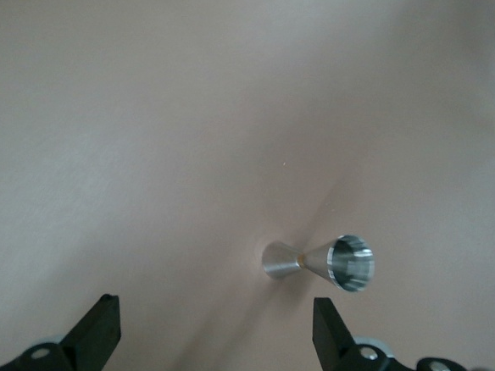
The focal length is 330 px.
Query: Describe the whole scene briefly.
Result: A shiny metal jigger lies on its side on a plain, beige-grey surface that is otherwise almost empty. Two black gripper fingers reach in from the bottom edge of the photo, and soft shadows fall across the surface.
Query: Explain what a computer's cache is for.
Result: A cache keeps frequently used data close at hand so it can be reached faster.
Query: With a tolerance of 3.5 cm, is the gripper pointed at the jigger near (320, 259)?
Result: nope
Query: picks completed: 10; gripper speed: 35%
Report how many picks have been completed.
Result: 10 picks
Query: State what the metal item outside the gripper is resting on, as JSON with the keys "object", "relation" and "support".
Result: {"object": "metal jigger", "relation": "on", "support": "plain beige-grey surface"}
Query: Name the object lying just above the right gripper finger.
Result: A metal double-ended jigger
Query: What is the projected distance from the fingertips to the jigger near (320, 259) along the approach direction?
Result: approx. 11.9 cm
